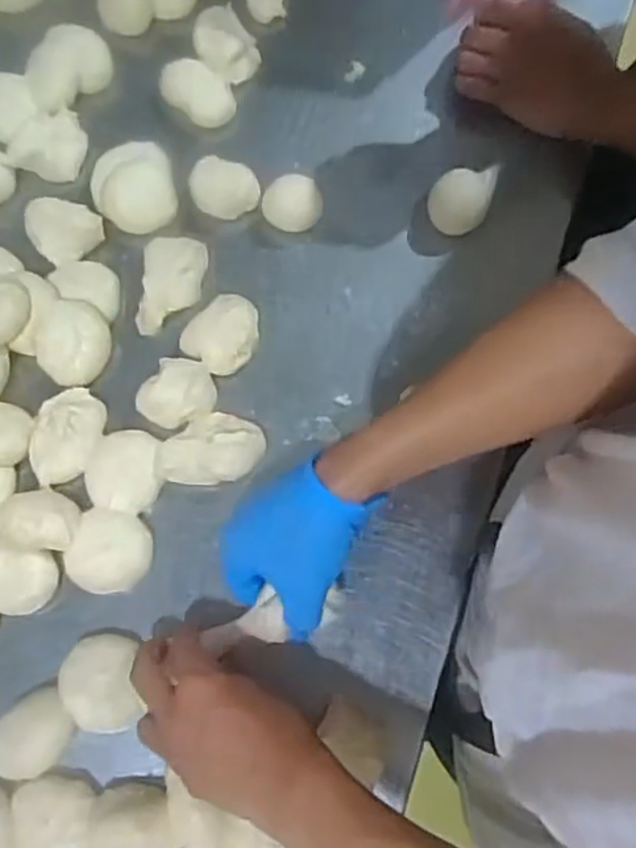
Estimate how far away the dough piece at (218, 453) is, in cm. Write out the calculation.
Edge pixels: (159, 448), (266, 448)
True span ≈ 8.0 cm
Apparent span = 266 − 159 = 107 px
Focal length ≈ 740 px
Distance from the camera = focal length × true span / apparent span = 740 × 8.0 / 107 = 55.3 cm
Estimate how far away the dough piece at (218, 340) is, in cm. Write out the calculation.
Edge pixels: (248, 299), (203, 362)
True span ≈ 6.1 cm
Apparent span = √((248 − 203)² + (362 − 299)²) = 77 px
Distance from the camera = focal length × true span / apparent span = 740 × 6.1 / 77 = 58.6 cm
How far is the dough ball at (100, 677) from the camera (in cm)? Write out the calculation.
Edge pixels: (104, 632), (104, 734)
True span ≈ 6.9 cm
Apparent span = 734 − 632 = 102 px
Distance from the camera = focal length × true span / apparent span = 740 × 6.9 / 102 = 50.1 cm
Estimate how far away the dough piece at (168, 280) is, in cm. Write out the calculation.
Edge pixels: (164, 236), (152, 335)
True span ≈ 7.9 cm
Apparent span = √((164 − 152)² + (335 − 236)²) = 100 px
Distance from the camera = focal length × true span / apparent span = 740 × 7.9 / 100 = 58.5 cm
